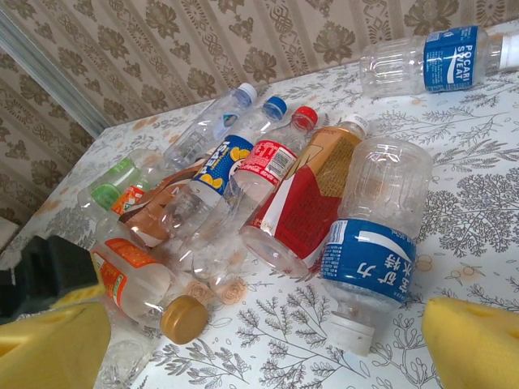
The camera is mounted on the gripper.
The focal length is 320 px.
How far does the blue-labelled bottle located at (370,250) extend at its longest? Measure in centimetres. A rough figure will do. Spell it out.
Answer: Sixteen centimetres.
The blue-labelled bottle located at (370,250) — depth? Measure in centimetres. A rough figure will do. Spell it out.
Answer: Twenty-two centimetres.
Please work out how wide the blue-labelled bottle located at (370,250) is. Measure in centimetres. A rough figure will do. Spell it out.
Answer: Six centimetres.
